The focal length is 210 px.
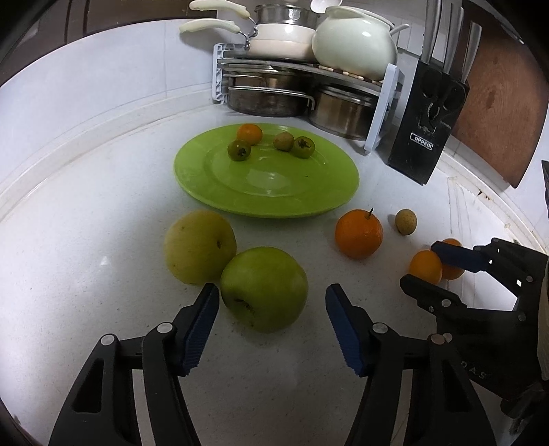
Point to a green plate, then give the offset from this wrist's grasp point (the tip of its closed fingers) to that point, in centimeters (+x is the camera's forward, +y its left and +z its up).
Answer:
[206,185], offset (6.4, 6.4, 8.0)

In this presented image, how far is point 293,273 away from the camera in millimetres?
109

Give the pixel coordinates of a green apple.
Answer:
[264,288]

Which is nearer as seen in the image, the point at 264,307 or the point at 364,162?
the point at 264,307

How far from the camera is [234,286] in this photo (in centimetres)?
10.3

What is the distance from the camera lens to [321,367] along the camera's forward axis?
0.361 ft

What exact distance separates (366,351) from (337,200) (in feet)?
0.505

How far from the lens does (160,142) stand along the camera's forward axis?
0.293 m

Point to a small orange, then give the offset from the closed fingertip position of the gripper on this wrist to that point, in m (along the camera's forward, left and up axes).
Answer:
(425, 266), offset (0.009, -0.127, 0.007)

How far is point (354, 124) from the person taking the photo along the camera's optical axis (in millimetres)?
345

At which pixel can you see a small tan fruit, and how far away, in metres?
(406, 222), 0.187 metres

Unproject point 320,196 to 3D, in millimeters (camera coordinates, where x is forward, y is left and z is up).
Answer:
(203, -47, 36)

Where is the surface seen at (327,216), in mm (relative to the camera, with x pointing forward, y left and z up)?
(203, -54, 16)

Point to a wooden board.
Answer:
(504, 113)

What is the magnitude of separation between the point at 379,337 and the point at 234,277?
0.240ft

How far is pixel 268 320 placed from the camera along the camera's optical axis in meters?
0.101

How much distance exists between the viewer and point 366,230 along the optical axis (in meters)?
0.151

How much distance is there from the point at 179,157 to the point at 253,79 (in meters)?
0.249

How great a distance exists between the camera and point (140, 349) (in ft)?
0.200

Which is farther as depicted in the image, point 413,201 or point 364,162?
point 364,162

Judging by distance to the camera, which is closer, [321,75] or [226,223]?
[226,223]

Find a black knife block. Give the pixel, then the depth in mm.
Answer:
(429,120), 225 mm

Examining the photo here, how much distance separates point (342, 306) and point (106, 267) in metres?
0.179
